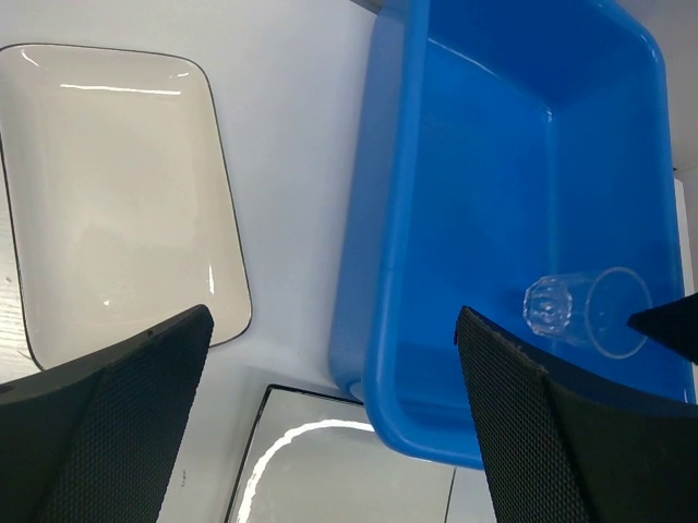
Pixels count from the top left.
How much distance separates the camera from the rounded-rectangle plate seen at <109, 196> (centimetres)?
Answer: Its depth is about 34.6 cm.
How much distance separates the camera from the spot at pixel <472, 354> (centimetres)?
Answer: Its depth is about 12.8 cm.
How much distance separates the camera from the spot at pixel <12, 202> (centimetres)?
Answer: Its depth is about 31.5 cm.
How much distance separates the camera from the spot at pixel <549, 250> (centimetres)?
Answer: Its depth is about 57.9 cm.
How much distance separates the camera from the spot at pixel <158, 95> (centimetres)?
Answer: Its depth is about 37.9 cm.
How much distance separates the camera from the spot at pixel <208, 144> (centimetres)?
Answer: Its depth is about 39.2 cm.
